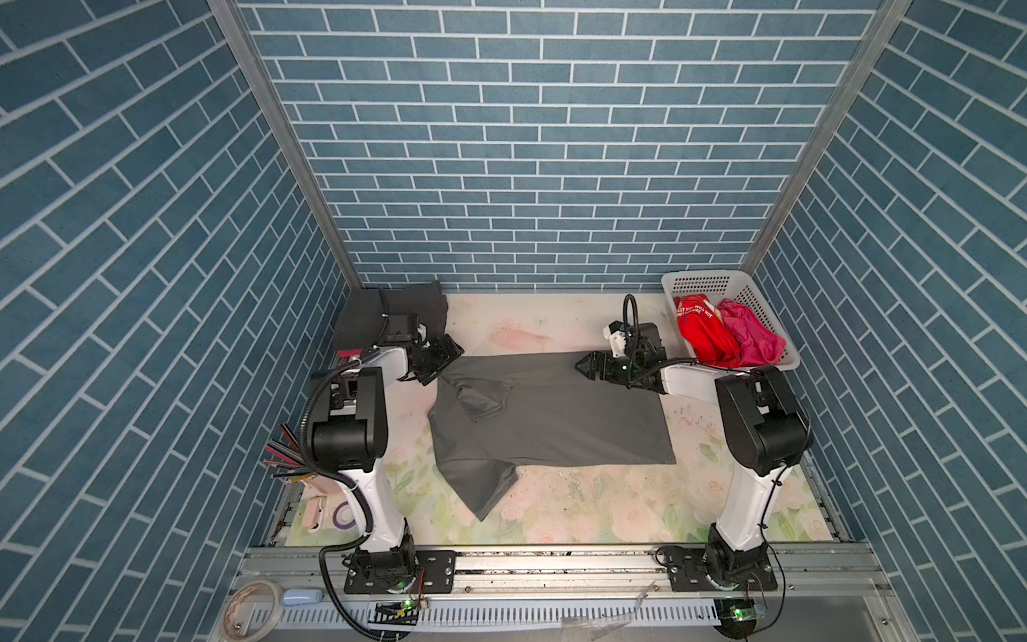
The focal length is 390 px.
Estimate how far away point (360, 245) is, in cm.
112.8
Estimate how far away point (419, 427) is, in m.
0.949
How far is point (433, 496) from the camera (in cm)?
84.8
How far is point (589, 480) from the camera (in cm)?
87.1
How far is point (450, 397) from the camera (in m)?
0.994
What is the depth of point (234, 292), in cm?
74.2
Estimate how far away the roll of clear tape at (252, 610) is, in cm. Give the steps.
True size ~ 10.5 cm
Edge pixels: (222, 610), (281, 610)
Size in the image = 281 - 222 = 59 px
Depth = focal length * true size / size in the image = 390 * 10.5 / 59 = 69.4 cm
